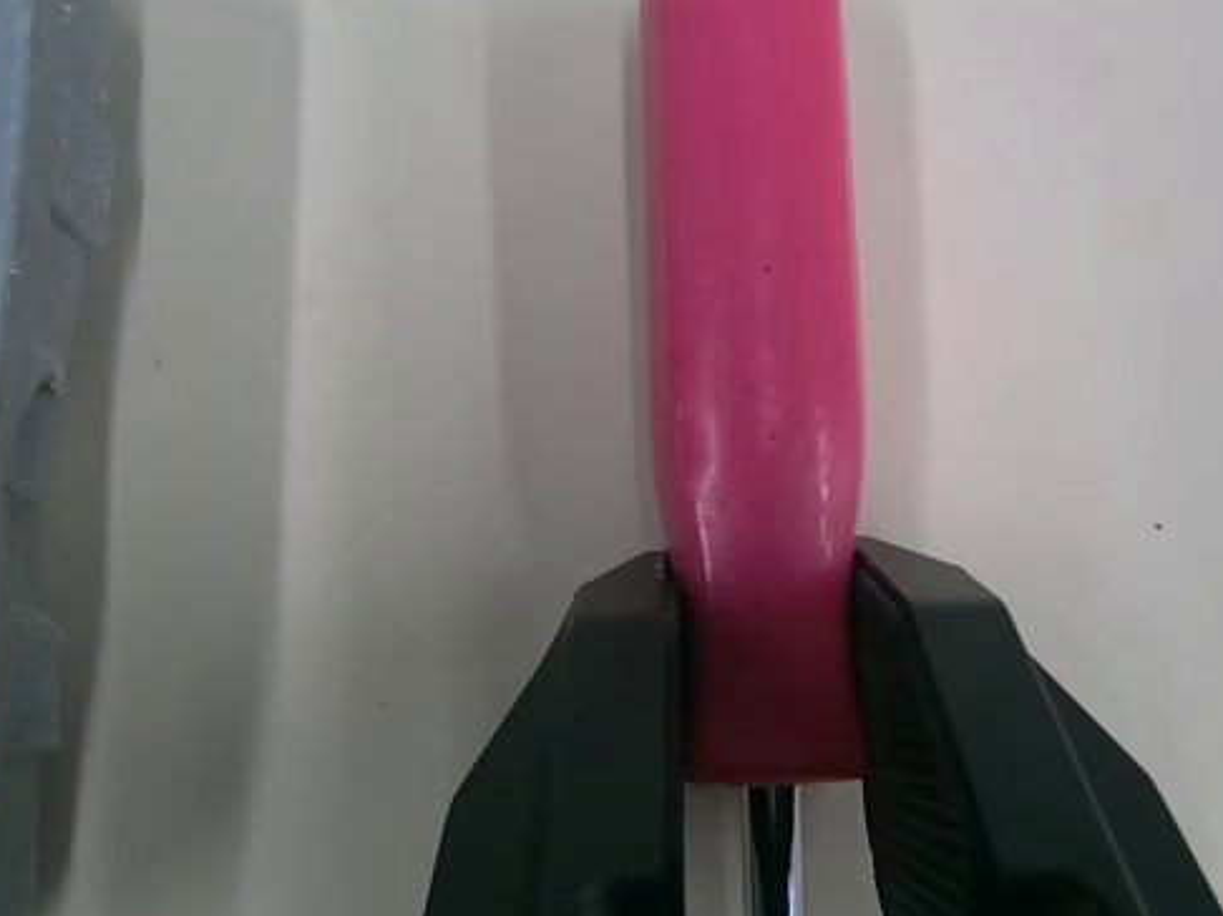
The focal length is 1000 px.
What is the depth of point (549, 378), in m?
0.107
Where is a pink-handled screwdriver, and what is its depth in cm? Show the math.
Position in the image: (758, 378)
Endpoints: (660, 492), (858, 486)
Apparent size = √((858 - 660)² + (492 - 486)²) = 198 px
True size ≈ 1.8 cm
Depth = focal length × true size / apparent size = 1000 × 1.8 / 198 = 9.1 cm
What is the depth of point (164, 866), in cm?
9.7
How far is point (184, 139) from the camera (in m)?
0.114
